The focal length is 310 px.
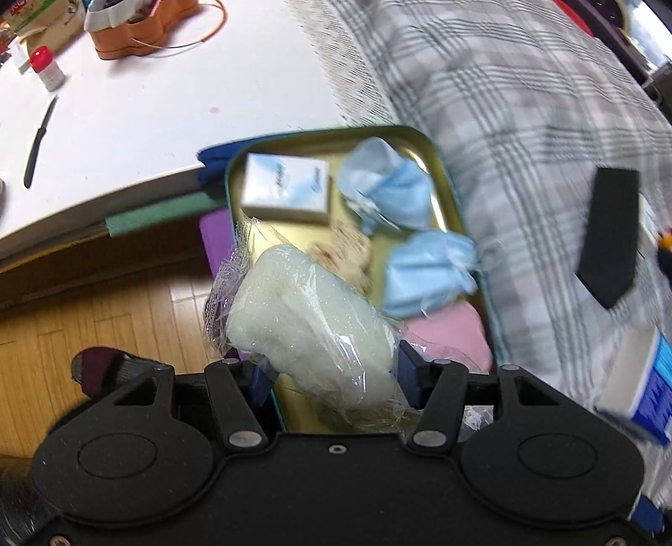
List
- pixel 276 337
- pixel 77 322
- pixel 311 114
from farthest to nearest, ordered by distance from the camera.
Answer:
1. pixel 77 322
2. pixel 311 114
3. pixel 276 337

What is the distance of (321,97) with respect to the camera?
1.062 ft

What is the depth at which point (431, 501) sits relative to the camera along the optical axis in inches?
1.73

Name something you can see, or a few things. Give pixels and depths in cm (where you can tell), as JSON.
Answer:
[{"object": "white table", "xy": [147, 105], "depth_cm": 28.3}, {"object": "gold tray", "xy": [437, 165], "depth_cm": 28.3}, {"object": "orange container", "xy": [139, 25]}]

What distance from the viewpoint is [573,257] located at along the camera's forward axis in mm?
240

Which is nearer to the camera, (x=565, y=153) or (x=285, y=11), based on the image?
(x=565, y=153)

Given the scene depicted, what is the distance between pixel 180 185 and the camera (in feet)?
0.987

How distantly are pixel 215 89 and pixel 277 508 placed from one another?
1.282 ft

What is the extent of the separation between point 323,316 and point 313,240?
15.6cm

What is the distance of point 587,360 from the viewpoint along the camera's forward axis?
0.226 m

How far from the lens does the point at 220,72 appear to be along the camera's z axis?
0.308 metres

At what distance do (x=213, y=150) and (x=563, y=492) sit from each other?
1.128ft

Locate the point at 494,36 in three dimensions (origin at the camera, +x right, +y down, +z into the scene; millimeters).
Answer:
(203, -310, 284)

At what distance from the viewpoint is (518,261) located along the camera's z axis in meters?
0.247

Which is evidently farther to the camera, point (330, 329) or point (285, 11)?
point (285, 11)

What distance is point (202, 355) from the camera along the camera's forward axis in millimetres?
507

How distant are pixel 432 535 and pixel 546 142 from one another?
354 millimetres

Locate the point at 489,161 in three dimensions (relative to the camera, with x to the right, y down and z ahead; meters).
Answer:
(0.142, -0.106, 0.259)
